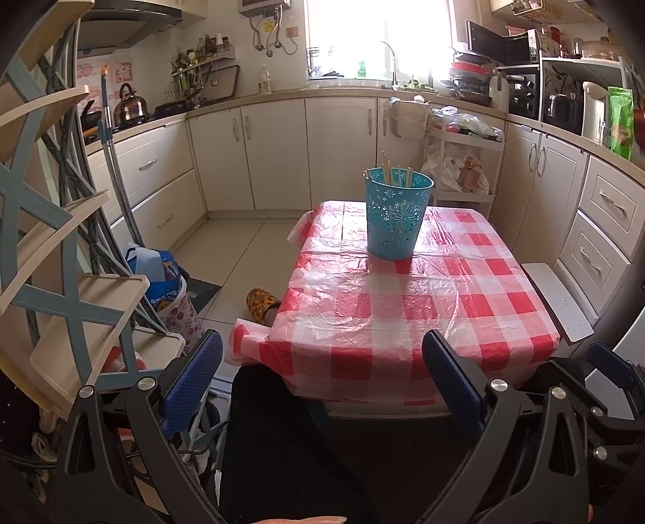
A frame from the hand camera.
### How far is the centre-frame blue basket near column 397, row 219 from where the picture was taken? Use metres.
0.427 m

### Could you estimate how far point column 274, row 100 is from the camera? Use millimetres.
1102 mm

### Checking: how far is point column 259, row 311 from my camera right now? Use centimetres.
88.0 cm

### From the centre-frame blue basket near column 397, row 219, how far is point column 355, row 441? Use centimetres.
58.7 cm

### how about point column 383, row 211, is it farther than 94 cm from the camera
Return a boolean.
false

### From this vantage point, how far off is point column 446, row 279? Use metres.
0.434 m

